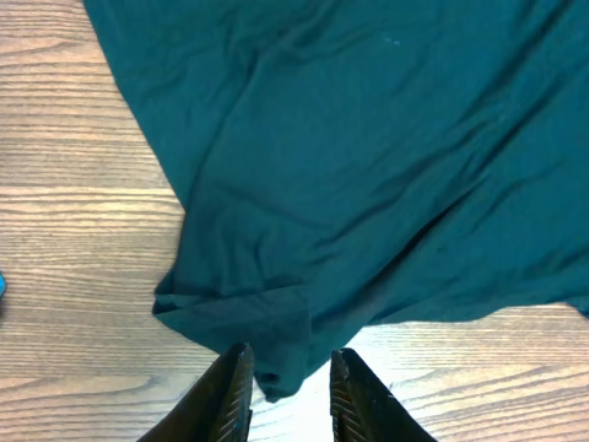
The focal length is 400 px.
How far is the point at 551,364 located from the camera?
0.375 metres

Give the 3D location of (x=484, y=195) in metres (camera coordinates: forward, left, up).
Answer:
(0.366, -0.175, 0.023)

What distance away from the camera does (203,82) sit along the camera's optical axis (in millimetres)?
342

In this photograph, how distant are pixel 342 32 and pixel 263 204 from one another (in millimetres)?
168

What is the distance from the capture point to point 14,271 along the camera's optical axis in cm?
33.0

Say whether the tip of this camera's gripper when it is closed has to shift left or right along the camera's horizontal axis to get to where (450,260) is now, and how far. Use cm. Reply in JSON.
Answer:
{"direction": "right", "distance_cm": 14.4}

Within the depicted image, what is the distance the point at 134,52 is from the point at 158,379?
0.920ft

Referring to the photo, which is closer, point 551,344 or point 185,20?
point 185,20

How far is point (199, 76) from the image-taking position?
0.341m

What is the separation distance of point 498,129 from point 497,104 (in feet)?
0.073

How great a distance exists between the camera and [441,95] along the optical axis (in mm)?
361

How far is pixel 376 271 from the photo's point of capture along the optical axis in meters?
0.358

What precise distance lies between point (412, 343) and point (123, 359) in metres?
0.256

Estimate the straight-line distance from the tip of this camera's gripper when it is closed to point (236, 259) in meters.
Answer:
0.254

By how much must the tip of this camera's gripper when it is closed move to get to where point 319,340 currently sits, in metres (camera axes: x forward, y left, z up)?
(0.255, -0.023, -0.071)

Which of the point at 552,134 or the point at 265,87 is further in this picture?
the point at 552,134

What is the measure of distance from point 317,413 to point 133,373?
0.165m

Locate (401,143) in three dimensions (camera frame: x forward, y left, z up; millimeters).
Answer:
(359, -97, 70)

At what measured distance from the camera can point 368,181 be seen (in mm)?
357

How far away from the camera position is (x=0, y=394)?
330 millimetres

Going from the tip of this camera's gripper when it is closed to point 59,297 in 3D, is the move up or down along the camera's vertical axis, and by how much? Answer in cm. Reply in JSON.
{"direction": "down", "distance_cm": 3.1}

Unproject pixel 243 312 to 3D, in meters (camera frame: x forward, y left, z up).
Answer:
(0.345, 0.044, -0.079)

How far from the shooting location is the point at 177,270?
34.0 cm

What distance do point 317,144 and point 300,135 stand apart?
0.055 ft

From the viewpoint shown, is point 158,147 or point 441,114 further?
point 441,114
